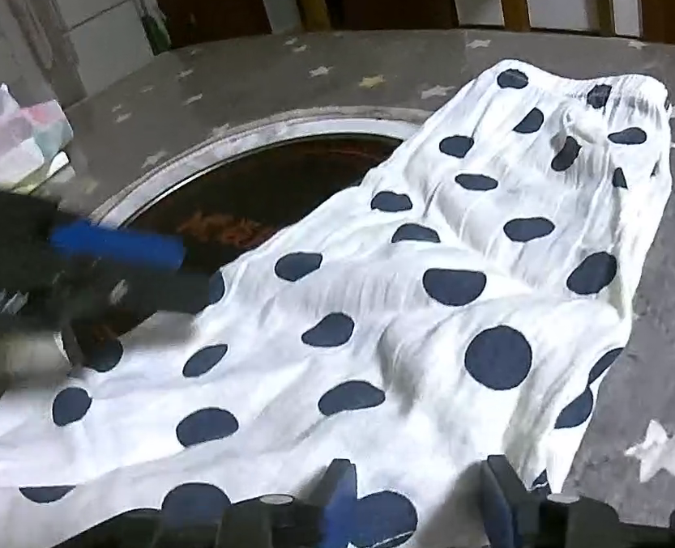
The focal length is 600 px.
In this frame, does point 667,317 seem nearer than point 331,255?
Yes

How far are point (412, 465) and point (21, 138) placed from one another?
0.508m

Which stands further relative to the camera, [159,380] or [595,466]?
[159,380]

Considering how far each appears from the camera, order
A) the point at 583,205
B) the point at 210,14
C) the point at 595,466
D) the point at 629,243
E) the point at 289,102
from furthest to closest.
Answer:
the point at 210,14
the point at 289,102
the point at 583,205
the point at 629,243
the point at 595,466

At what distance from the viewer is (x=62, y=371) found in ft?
0.824

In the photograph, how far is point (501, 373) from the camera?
0.565 feet

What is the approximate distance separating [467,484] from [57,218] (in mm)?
200

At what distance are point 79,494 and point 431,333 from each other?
0.423ft

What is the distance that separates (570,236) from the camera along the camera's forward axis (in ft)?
0.769

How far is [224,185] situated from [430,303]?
22.8cm

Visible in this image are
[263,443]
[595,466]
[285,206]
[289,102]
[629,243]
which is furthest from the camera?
[289,102]

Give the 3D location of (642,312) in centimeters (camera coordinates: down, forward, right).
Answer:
(1.3, 20.6, 11.4)

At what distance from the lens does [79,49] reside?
2.989 meters

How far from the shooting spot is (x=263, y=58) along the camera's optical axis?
649mm

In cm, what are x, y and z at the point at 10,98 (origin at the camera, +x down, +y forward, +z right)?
(-18.8, 54.8, -34.6)

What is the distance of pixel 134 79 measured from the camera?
77.8 cm

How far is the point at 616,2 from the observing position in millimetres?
1848

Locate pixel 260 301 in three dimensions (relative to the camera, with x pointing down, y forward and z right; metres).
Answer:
(0.012, 0.265, -0.034)

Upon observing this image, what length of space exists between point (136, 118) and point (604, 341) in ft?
1.857

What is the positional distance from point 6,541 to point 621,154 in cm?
29.9

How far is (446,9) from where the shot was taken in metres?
2.354

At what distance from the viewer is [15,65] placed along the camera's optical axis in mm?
3112

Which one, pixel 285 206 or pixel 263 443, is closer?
pixel 263 443
